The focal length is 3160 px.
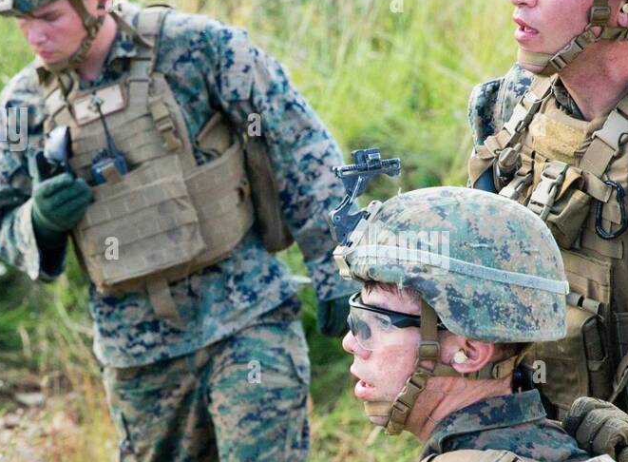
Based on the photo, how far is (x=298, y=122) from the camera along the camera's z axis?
10037 millimetres

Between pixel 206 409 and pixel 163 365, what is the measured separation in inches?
8.3

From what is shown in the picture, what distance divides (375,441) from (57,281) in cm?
224

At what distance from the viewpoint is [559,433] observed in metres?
5.91

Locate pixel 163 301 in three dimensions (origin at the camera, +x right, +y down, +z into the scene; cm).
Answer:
(-47, 22, 989)

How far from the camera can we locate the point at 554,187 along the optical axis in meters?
7.37

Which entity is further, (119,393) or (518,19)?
(119,393)

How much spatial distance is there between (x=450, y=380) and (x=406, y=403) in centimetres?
10

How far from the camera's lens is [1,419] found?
42.2 feet

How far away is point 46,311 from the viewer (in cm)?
1453

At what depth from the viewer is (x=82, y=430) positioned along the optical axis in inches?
483

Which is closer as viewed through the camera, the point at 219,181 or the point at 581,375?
the point at 581,375

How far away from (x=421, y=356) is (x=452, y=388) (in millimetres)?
116

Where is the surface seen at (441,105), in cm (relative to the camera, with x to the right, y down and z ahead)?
(63, -62, 1560)

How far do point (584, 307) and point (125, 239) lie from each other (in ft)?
8.70

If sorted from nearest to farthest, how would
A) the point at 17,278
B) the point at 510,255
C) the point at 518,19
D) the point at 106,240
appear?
the point at 510,255, the point at 518,19, the point at 106,240, the point at 17,278

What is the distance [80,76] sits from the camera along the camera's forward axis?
999cm

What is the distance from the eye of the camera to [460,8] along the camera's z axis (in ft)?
53.9

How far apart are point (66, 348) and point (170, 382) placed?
388 cm

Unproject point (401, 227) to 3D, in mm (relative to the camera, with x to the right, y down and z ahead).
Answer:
(162, -6, 5874)

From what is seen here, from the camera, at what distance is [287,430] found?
9972mm

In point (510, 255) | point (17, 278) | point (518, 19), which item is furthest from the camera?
point (17, 278)
